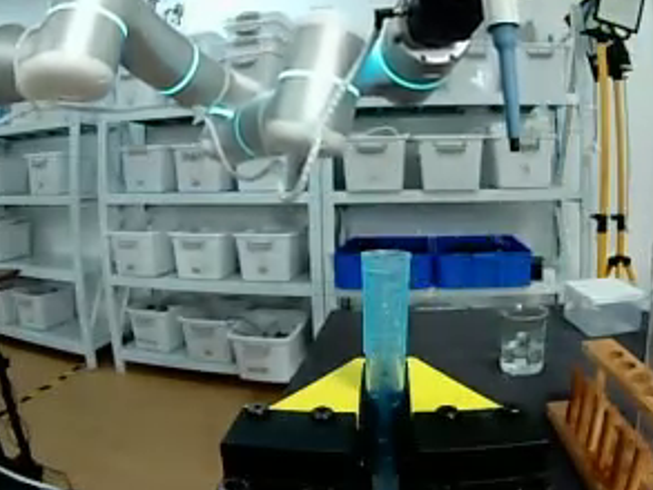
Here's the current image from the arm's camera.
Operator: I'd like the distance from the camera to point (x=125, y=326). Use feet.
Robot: 8.4
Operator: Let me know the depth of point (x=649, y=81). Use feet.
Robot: 7.1
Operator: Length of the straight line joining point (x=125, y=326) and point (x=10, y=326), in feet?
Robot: 3.1
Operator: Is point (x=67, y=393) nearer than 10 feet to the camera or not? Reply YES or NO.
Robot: YES
